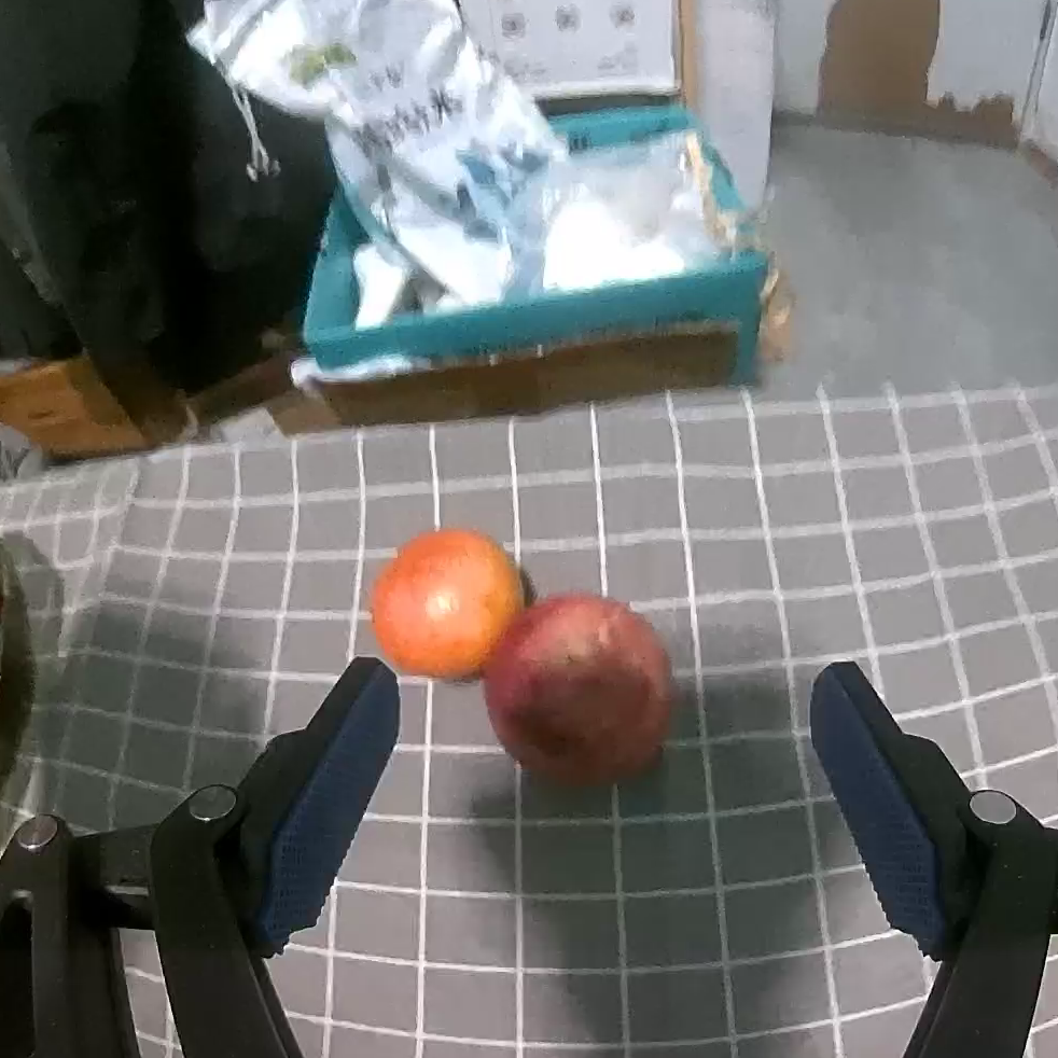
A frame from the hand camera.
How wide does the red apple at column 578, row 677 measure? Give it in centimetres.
about 6.7 centimetres
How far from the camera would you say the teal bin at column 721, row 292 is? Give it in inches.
about 18.3 inches
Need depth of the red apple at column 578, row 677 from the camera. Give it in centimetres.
about 22.4 centimetres
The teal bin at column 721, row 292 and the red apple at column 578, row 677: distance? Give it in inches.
about 13.1 inches
